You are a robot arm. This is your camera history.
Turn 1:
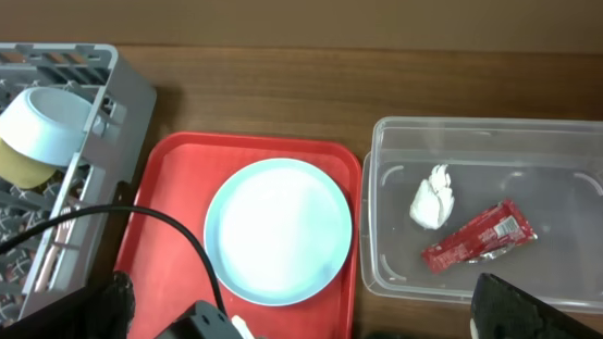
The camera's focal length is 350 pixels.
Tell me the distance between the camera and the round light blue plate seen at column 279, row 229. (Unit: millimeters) 458
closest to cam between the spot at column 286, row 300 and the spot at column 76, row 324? spot at column 76, row 324
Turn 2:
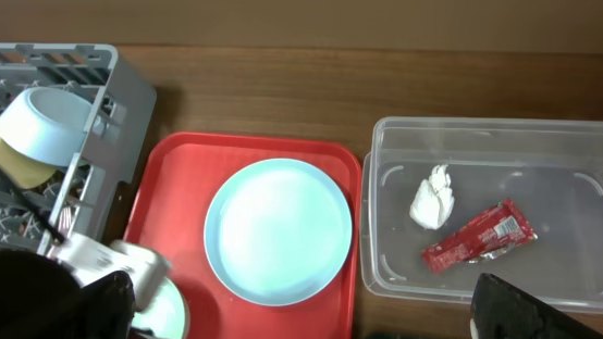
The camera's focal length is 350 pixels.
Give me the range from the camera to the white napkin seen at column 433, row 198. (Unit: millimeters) 417
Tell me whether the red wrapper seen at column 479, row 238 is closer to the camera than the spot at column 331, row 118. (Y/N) Y
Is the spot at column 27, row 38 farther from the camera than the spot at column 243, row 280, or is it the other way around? spot at column 27, row 38
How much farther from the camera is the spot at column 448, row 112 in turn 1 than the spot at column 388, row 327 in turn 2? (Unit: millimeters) 96
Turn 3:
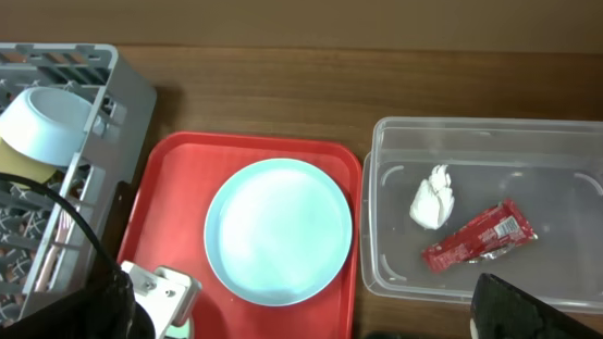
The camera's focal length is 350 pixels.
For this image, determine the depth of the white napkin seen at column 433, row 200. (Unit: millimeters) 416
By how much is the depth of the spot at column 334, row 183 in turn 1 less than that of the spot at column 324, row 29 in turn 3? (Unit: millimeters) 72
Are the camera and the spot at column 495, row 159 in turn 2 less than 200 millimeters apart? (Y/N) N
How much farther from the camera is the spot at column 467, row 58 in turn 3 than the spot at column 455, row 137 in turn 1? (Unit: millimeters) 129
